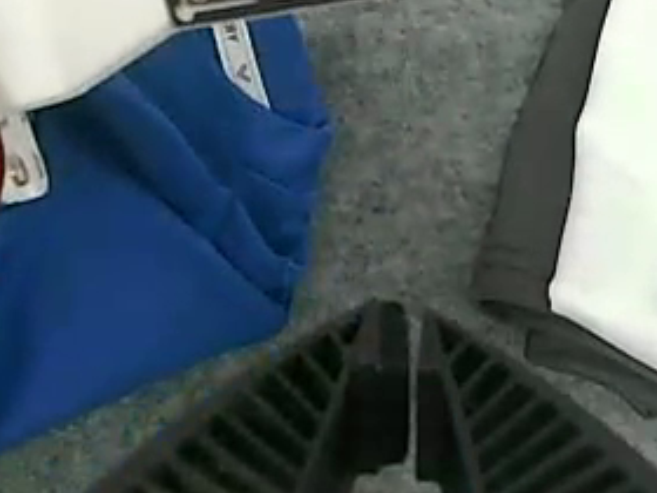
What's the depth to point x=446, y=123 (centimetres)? 38.2
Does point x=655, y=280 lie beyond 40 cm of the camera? No.
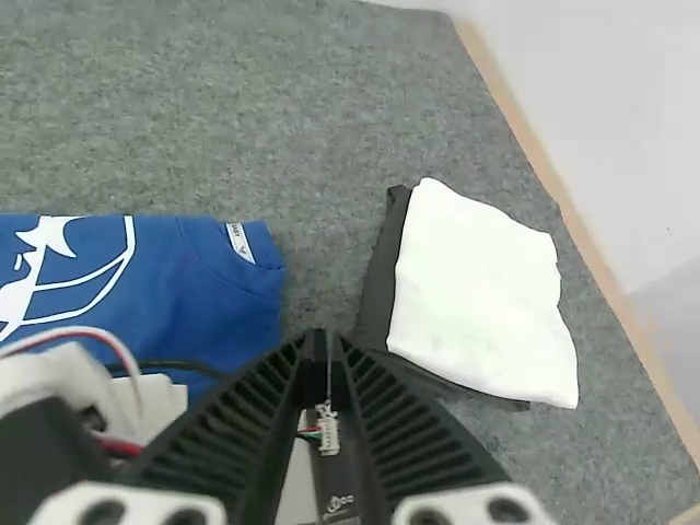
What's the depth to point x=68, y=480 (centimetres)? 9.8
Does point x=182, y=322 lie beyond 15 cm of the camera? Yes.
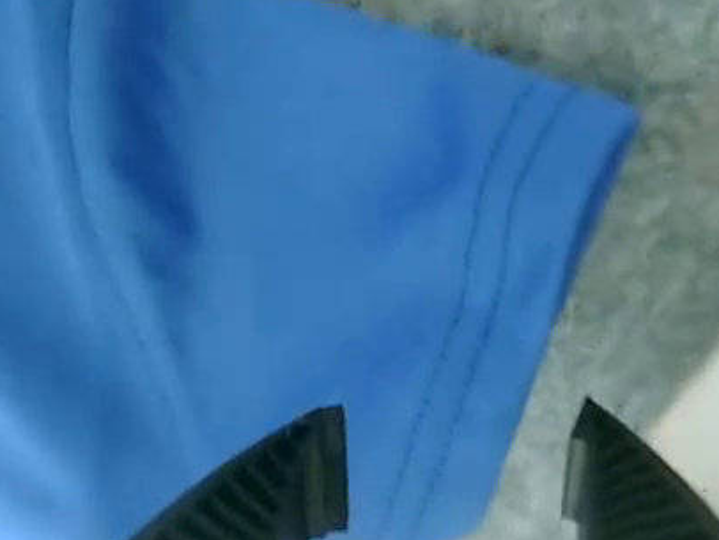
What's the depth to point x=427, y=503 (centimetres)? 17.7
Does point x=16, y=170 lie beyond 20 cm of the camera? No.
